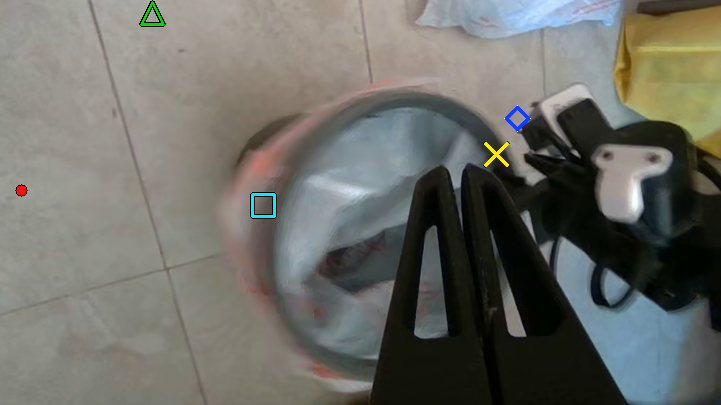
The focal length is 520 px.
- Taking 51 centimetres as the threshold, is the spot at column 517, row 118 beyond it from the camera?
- yes
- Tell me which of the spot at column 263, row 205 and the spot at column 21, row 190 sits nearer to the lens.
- the spot at column 263, row 205
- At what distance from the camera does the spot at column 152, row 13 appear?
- 59.5 centimetres
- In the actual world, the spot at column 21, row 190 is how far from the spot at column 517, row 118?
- 65.9 centimetres
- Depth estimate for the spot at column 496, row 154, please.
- 46.6 centimetres
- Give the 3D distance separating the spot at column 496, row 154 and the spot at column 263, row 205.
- 21.6 centimetres
